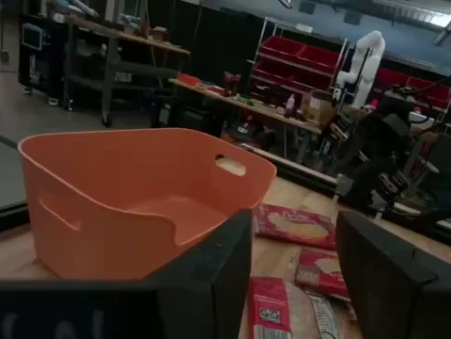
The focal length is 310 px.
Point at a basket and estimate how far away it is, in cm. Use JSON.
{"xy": [133, 191], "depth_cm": 42.2}
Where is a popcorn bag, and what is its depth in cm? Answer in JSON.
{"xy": [303, 227], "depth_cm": 52.6}
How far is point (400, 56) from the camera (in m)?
3.90
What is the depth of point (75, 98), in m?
3.30
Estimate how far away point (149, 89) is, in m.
3.48
